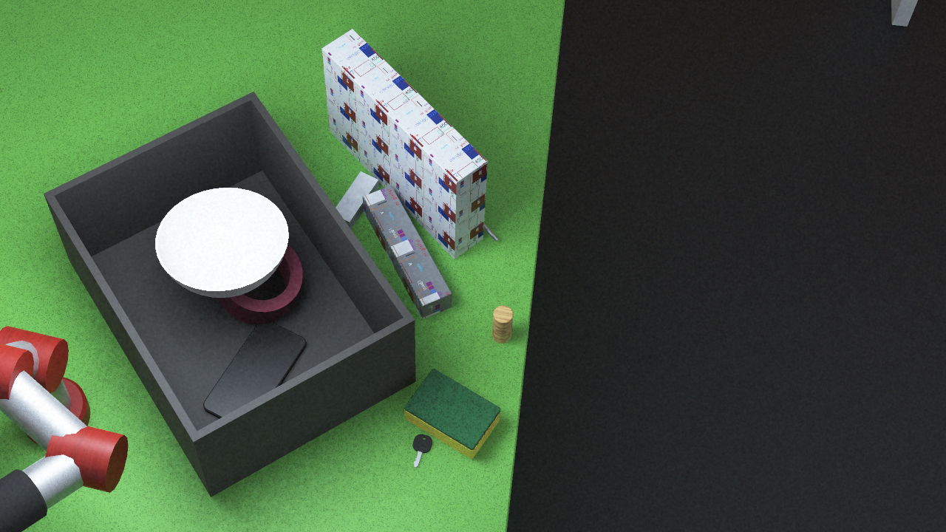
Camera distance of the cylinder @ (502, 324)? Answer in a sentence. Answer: The camera is 206 centimetres from the cylinder @ (502, 324).
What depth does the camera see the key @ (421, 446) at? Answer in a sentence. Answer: I'd say 202 centimetres.
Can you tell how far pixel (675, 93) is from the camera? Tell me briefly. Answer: 309 centimetres or so.
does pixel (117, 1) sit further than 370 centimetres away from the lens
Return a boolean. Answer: false
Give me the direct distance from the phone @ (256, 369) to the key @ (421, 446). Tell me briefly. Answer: Around 24 centimetres, point to point.
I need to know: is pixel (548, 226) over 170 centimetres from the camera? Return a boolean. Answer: true
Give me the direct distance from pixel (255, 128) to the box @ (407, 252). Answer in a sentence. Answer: They're about 26 centimetres apart.
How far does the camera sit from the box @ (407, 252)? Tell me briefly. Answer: About 213 centimetres.
